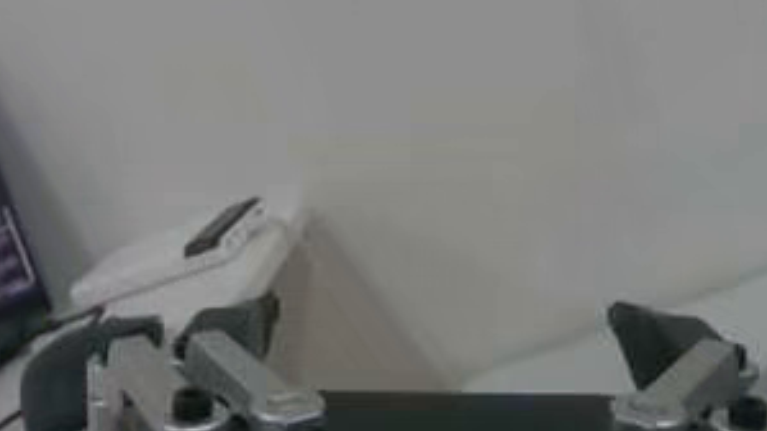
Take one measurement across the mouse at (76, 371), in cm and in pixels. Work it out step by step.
True size ≈ 8.5 cm
Opposite edges: (25, 426), (127, 318)
Apparent size = sqrt((127 - 25)^2 + (426 - 318)^2) = 149 px
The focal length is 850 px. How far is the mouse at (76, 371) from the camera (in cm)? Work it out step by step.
Depth = focal length * true size / apparent size = 850 * 8.5 / 149 = 48.5 cm
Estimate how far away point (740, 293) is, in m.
0.664
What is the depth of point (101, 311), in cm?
65.7
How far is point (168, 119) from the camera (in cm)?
72.9
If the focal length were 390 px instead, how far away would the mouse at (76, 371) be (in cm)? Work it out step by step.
Depth = focal length * true size / apparent size = 390 * 8.5 / 149 = 22.2 cm
